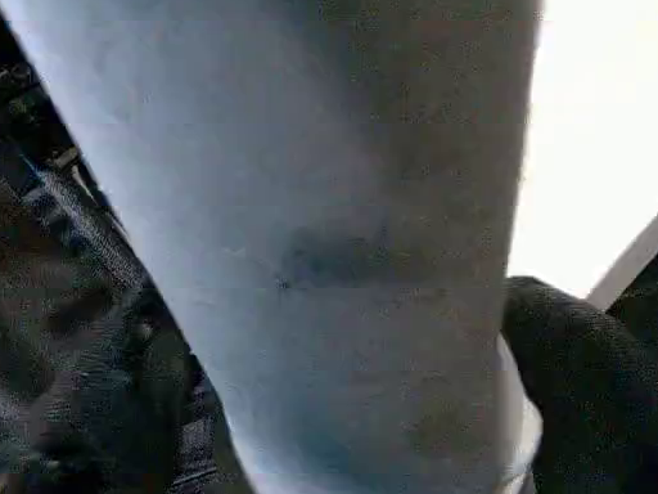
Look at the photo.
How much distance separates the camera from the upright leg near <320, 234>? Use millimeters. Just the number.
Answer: 47
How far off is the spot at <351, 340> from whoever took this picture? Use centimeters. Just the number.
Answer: 5.3
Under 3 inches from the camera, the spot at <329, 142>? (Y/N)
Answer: Y.
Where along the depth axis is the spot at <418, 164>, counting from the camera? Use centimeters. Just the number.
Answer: 4.5
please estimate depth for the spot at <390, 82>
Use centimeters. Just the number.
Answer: 4.1
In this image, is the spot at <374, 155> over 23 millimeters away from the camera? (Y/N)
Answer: Y.
